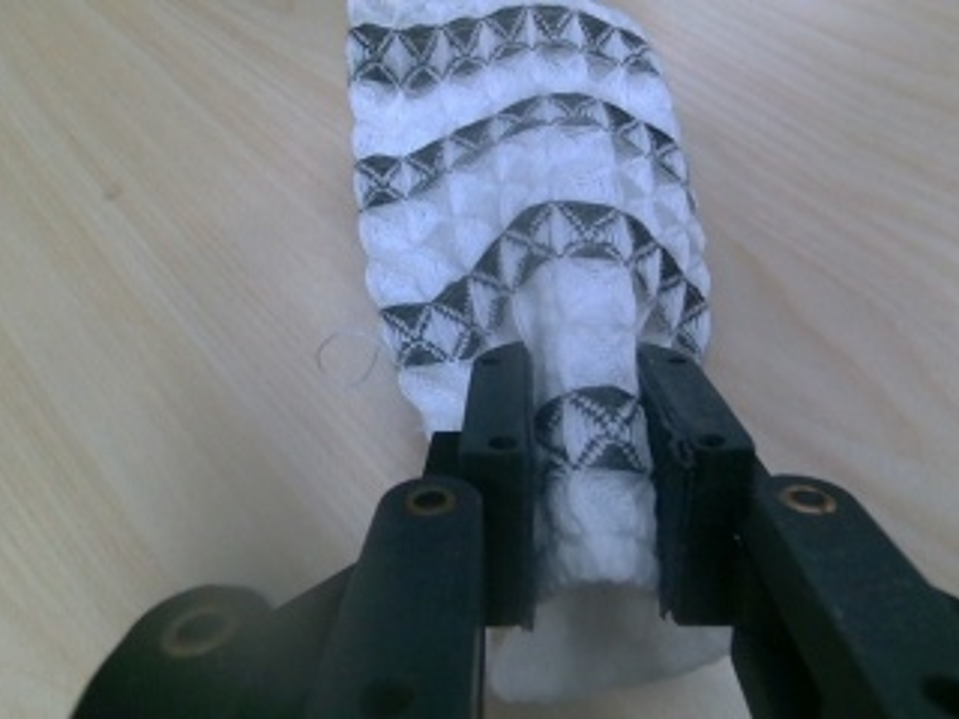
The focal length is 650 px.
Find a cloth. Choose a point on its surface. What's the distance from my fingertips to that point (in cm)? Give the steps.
Where the fingertips would meet: pixel (572, 397), depth ≈ 11.2 cm
Cloth: pixel (531, 232), depth ≈ 10.7 cm
Forward = object depth - fingertip depth = 10.7 - 11.2 = -0.5 cm
Right of the fingertips ≈ -0.7 cm
Down from the fingertips ≈ -2.7 cm
Total distance = sqrt(forward^2 + right^2 + down^2) = sqrt((-0.5)^2 + (-0.7)^2 + (-2.7)^2) = 2.8 cm
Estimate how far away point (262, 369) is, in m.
0.157
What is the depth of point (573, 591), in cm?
8.1
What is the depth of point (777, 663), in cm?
6.7
